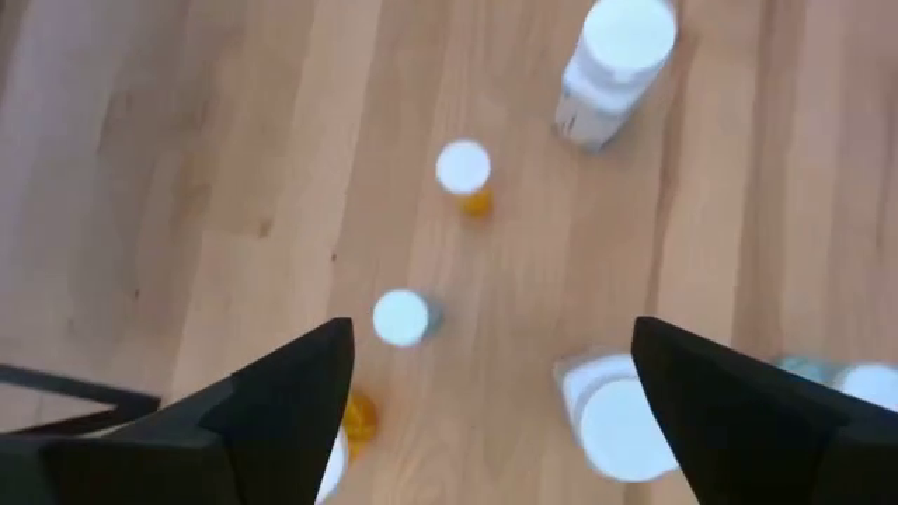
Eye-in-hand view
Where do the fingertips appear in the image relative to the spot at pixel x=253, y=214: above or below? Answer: Below
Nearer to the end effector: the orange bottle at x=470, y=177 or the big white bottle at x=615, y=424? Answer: The big white bottle
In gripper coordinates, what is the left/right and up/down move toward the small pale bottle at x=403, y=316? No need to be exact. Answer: 3 centimeters left / 4 centimeters down
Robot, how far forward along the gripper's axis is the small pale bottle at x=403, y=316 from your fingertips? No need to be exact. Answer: 9 centimeters
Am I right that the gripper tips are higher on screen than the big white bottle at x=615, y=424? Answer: Yes
